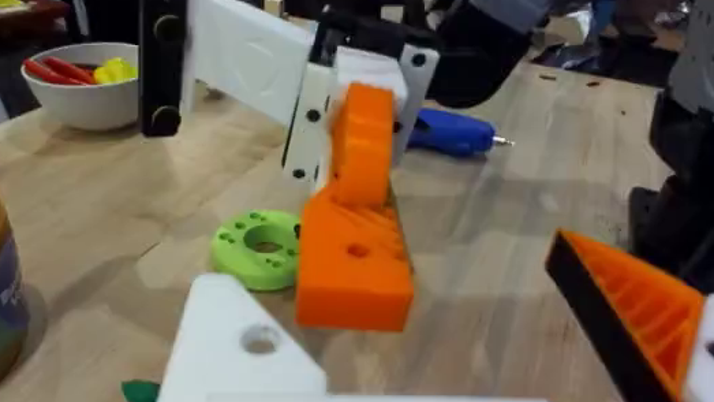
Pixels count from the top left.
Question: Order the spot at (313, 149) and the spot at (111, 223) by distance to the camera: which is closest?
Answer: spot at (313, 149)

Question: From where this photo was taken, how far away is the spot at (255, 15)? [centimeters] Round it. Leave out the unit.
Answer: 30

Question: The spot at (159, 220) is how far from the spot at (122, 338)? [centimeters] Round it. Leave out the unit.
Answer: 14

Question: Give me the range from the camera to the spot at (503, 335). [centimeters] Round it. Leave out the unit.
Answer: 38

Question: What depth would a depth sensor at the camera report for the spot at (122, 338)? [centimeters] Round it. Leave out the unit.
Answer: 34

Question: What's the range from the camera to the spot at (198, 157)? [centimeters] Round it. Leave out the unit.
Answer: 55

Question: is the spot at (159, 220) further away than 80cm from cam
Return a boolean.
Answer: false

